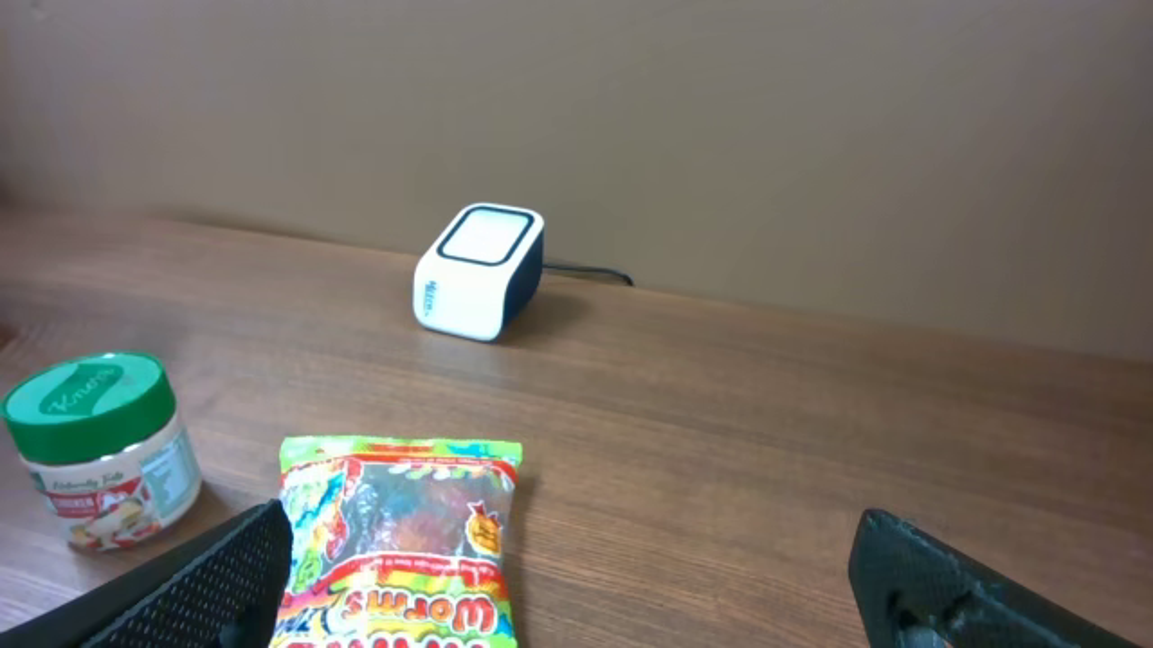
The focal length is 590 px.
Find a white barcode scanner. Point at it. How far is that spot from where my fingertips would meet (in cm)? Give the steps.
Where the fingertips would meet: pixel (570, 536), depth ≈ 9.5 cm
White barcode scanner: pixel (480, 270), depth ≈ 49.9 cm
Ahead = object depth - fingertip depth = 49.9 - 9.5 = 40.4 cm
Right of the fingertips ≈ -7.7 cm
Down from the fingertips ≈ -7.8 cm
Total distance = √(ahead² + right² + down²) = √(40.4² + (-7.7)² + (-7.8)²) = 41.9 cm
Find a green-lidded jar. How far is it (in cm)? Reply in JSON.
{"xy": [99, 449], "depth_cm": 27.4}
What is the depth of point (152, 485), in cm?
29.6
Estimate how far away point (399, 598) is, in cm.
24.6
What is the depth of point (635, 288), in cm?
62.5
